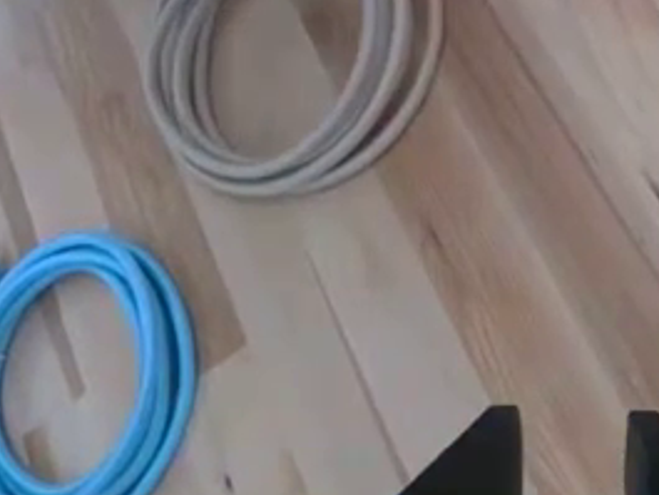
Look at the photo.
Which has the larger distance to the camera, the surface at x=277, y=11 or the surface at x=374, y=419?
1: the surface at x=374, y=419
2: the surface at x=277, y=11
2: the surface at x=277, y=11
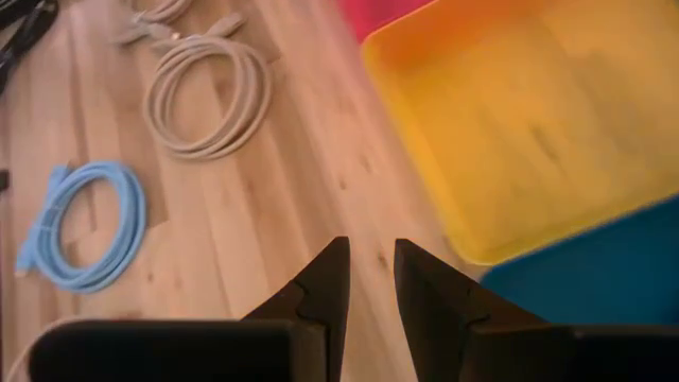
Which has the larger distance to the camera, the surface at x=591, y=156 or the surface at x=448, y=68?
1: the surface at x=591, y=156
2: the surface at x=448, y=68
2: the surface at x=448, y=68
